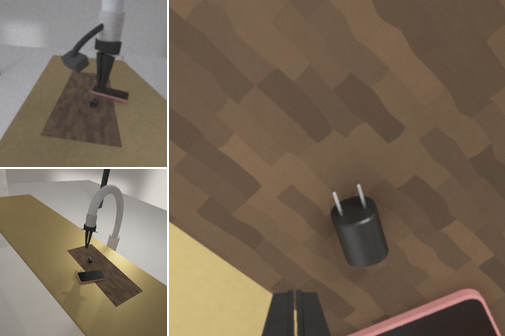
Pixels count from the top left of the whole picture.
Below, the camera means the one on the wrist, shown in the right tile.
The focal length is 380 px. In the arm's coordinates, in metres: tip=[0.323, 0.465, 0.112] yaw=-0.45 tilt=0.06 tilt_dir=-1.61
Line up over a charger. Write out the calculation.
Charger: at (359, 229)
Spot straight below the gripper: (288, 186)
Error right in the image ≈ 0.035 m
Error up in the image ≈ -0.013 m
Image right, in the arm's axes = (cos(yaw), sin(yaw)) = (cos(-0.45), sin(-0.45)) = (0.900, -0.435)
Image up, in the arm's axes = (-sin(yaw), cos(yaw)) = (0.435, 0.900)
Move = error right × image right + error up × image up = 0.035 × (0.900, -0.435) + (-0.013) × (0.435, 0.900) = (0.026, -0.027) m
Target = tip + move = (0.323, 0.465) + (0.026, -0.027) = (0.349, 0.438) m
Distance to move = √(0.026² + (-0.027)²) = 0.037 m
Lined up before the move (within 0.02 m)? 0.037 ≥ 0.02, so no
